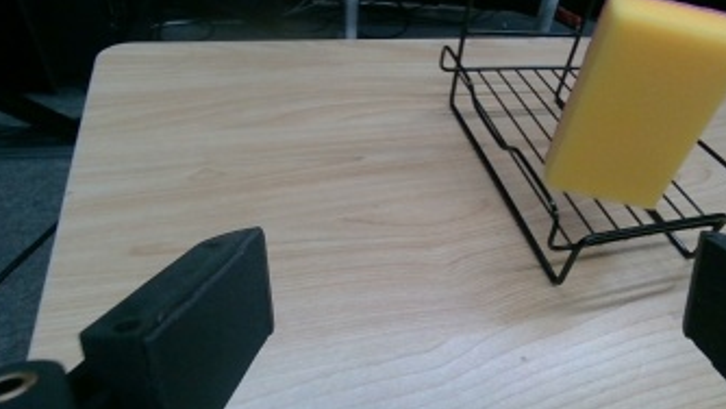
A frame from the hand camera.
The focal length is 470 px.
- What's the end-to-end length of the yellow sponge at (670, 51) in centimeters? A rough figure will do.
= 11
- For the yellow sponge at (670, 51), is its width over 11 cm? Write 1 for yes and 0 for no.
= 0
